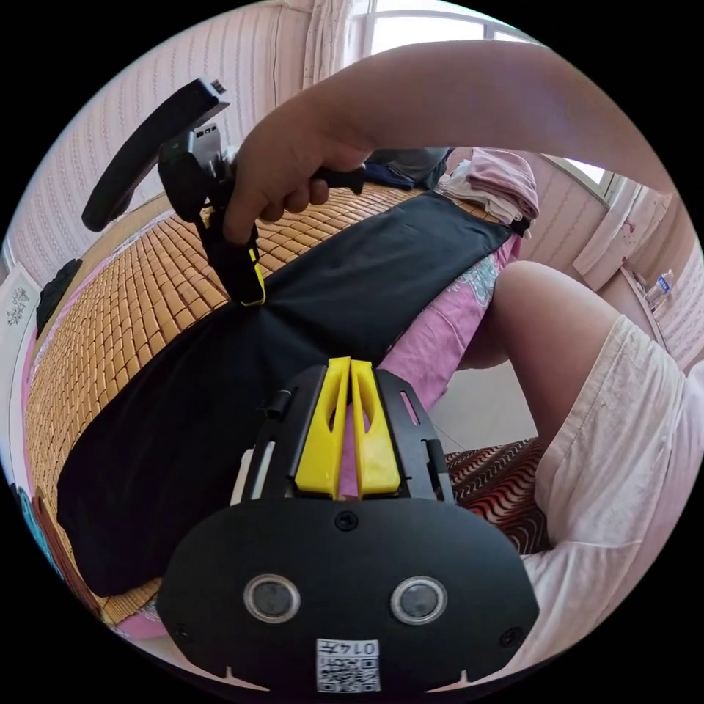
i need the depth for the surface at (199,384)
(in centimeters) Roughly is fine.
16
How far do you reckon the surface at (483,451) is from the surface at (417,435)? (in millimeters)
463
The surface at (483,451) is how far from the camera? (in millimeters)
397
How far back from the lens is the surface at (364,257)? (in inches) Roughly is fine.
10
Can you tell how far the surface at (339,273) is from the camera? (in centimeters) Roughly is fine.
24
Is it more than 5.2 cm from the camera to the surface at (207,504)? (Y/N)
Y.
